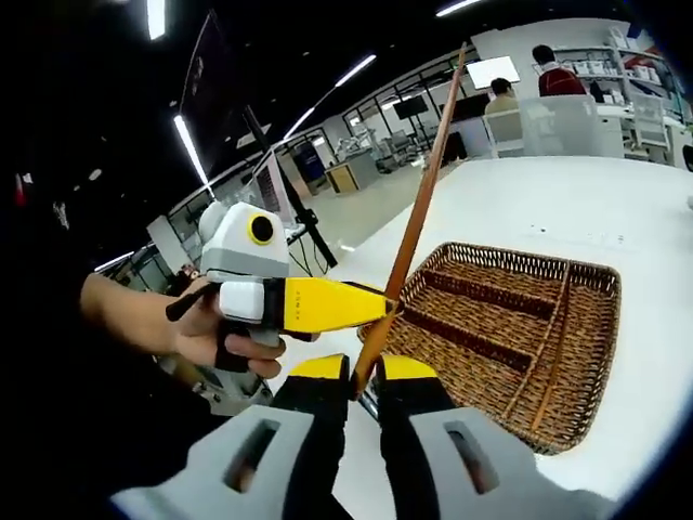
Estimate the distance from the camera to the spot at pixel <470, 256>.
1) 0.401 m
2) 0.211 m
1)
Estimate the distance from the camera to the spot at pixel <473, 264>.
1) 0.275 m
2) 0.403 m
2)
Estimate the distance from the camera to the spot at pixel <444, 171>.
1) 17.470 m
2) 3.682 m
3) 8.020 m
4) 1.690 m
2)
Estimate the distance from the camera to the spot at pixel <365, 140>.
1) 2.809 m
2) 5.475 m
2)
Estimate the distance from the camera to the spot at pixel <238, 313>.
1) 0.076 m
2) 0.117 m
2)
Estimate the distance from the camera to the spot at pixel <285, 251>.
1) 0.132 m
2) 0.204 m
2)
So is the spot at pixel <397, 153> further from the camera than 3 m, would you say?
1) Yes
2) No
1)
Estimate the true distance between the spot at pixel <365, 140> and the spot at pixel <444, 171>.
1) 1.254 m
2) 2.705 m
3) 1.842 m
2)
